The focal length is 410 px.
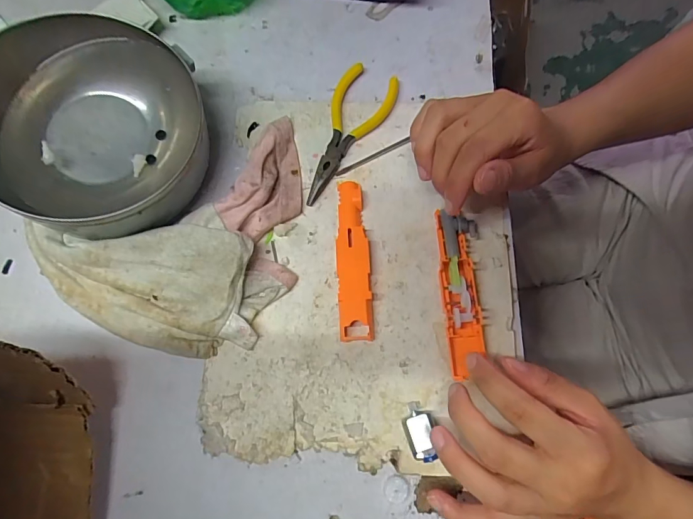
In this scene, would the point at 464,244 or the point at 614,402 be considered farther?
the point at 614,402

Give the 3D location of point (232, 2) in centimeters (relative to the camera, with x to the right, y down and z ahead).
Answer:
(-9.9, -22.4, 36.3)

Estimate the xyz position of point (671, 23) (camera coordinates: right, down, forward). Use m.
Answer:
(0.879, -0.637, 1.106)

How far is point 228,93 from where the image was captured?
349 millimetres

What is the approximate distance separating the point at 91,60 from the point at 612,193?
452 millimetres

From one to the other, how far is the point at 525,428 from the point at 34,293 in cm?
33.9

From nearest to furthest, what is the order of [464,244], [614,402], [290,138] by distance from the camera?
[464,244] < [290,138] < [614,402]

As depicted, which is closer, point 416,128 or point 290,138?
point 416,128

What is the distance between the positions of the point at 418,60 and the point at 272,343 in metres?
0.263

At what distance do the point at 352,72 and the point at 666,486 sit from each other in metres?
0.359

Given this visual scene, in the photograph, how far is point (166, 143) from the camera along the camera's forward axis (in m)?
0.298

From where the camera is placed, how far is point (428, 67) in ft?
1.150

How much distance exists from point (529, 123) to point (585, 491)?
7.95 inches

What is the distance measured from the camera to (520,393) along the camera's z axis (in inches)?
8.68

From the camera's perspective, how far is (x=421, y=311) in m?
0.288

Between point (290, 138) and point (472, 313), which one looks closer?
point (472, 313)

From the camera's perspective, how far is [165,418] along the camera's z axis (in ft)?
0.907

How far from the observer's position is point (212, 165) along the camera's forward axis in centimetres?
32.4

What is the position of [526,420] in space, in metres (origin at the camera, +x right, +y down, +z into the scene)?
(0.095, 0.085, 0.215)

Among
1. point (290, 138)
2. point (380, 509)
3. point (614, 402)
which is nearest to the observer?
point (380, 509)

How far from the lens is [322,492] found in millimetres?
258

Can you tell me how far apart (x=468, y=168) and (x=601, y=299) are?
25.2 cm

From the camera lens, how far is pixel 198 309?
282mm
